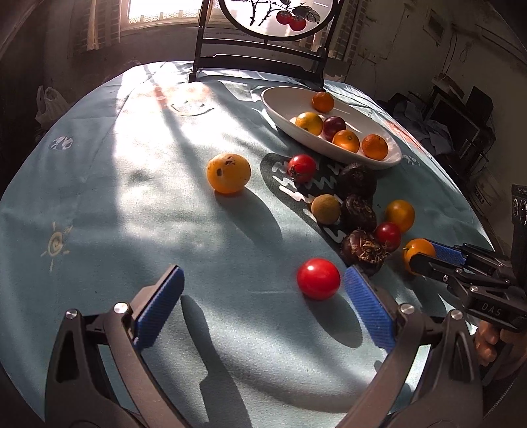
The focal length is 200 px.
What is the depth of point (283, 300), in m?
0.132
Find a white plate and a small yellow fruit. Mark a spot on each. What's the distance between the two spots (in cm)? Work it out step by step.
White plate: pixel (284, 103), depth ≈ 33.8 cm
Small yellow fruit: pixel (324, 207), depth ≈ 17.4 cm
Difference in the image plane ≈ 19.5 cm
Depth difference = 33.8 − 17.4 = 16.4 cm
Distance = √(difference in the image plane² + depth difference²) = √(19.5² + 16.4²) = 25.5 cm
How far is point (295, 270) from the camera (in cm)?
14.9
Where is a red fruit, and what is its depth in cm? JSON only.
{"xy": [387, 232], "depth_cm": 16.4}
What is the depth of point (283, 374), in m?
0.095
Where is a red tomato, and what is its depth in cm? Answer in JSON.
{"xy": [317, 277], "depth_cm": 12.5}
